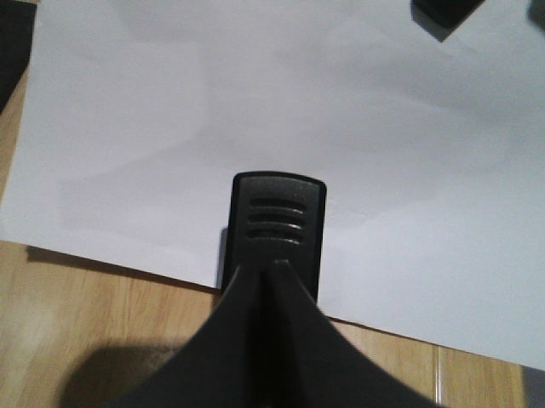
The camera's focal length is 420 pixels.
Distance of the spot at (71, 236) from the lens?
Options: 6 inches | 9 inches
9 inches

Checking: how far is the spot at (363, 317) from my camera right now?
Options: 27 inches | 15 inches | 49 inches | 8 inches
8 inches

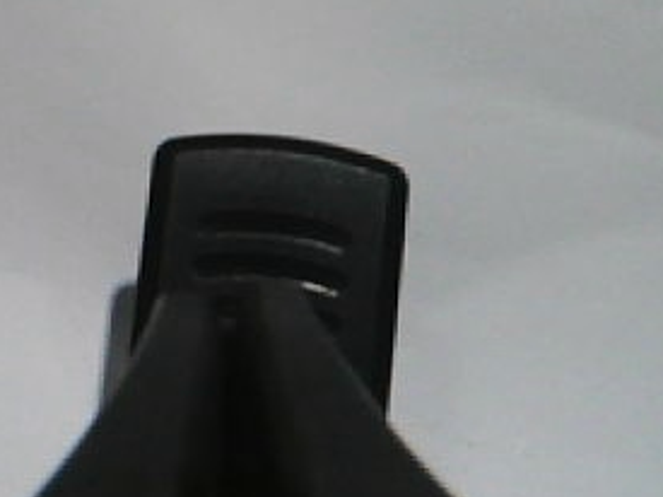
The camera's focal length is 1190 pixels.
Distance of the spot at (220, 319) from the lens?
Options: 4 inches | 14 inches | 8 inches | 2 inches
4 inches

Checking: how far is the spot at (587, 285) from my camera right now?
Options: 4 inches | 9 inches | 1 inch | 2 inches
9 inches

